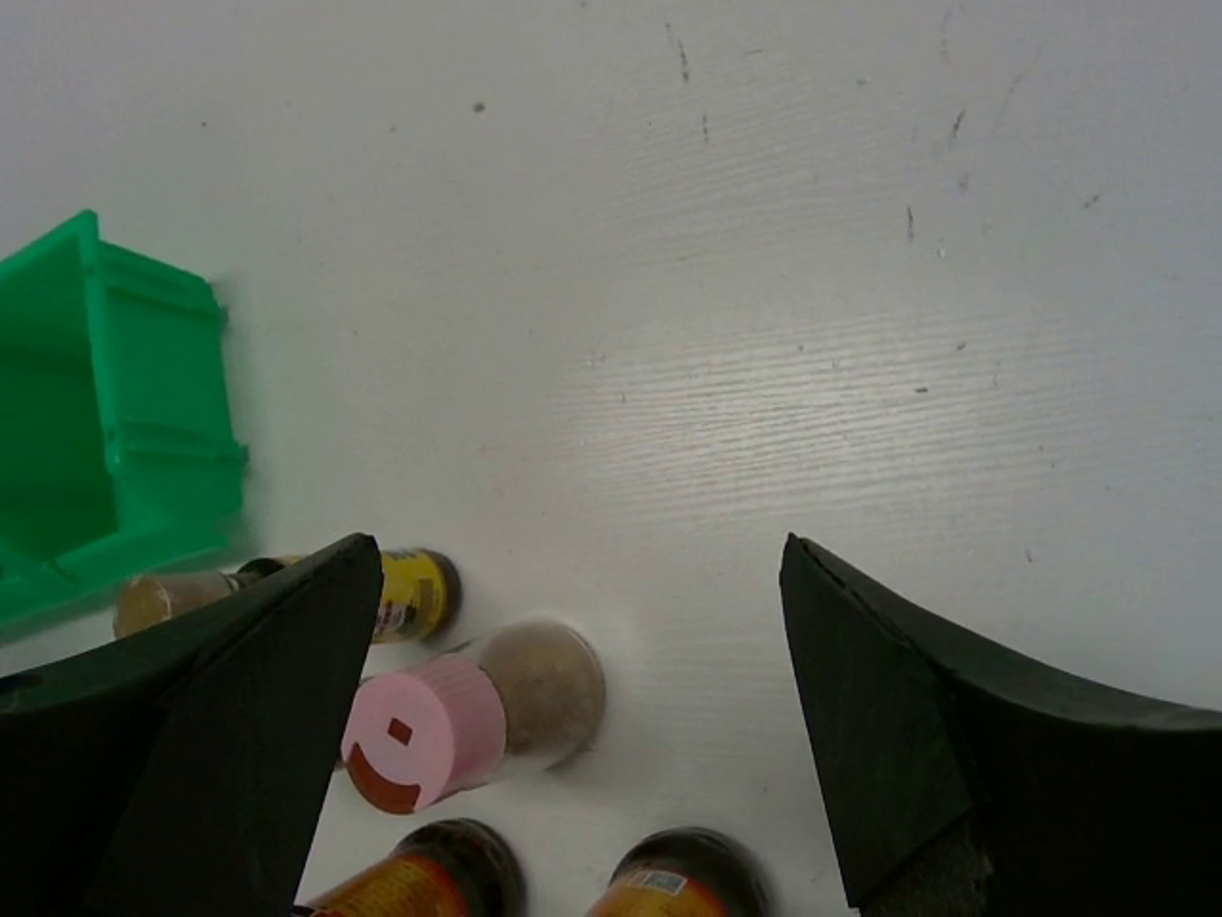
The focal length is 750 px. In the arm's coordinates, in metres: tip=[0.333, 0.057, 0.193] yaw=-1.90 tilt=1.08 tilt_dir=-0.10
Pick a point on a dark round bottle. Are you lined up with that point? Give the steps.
Dark round bottle: at (684, 870)
Where the gripper would land if it went straight down: (764, 568)
Offset right in the image: about -0.025 m
Offset up in the image: about -0.111 m
Image right, in the arm's axes = (cos(yaw), sin(yaw)) = (cos(-1.90), sin(-1.90)) = (-0.323, -0.946)
Image up, in the arm's axes = (-sin(yaw), cos(yaw)) = (0.946, -0.323)
Move = offset right * image right + offset up * image up = -0.025 * (-0.323, -0.946) + (-0.111) * (0.946, -0.323) = (-0.097, 0.060) m
Target = tip + move = (0.333, 0.057) + (-0.097, 0.060) = (0.236, 0.117) m
Length of the move = sqrt((-0.097)^2 + 0.060^2) = 0.114 m
Lined up (within 0.02 m)? 0.114 >= 0.02, so no
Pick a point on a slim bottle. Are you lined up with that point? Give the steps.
Slim bottle: at (506, 705)
Where the gripper would land if it went straight down: (764, 568)
Offset right in the image: about -0.080 m
Offset up in the image: about -0.051 m
Image right, in the arm's axes = (cos(yaw), sin(yaw)) = (cos(-1.90), sin(-1.90)) = (-0.323, -0.946)
Image up, in the arm's axes = (-sin(yaw), cos(yaw)) = (0.946, -0.323)
Move = offset right * image right + offset up * image up = -0.080 * (-0.323, -0.946) + (-0.051) * (0.946, -0.323) = (-0.022, 0.092) m
Target = tip + move = (0.333, 0.057) + (-0.022, 0.092) = (0.311, 0.149) m
Length of the move = sqrt((-0.022)^2 + 0.092^2) = 0.095 m
Lined up (within 0.02 m)? 0.095 >= 0.02, so no
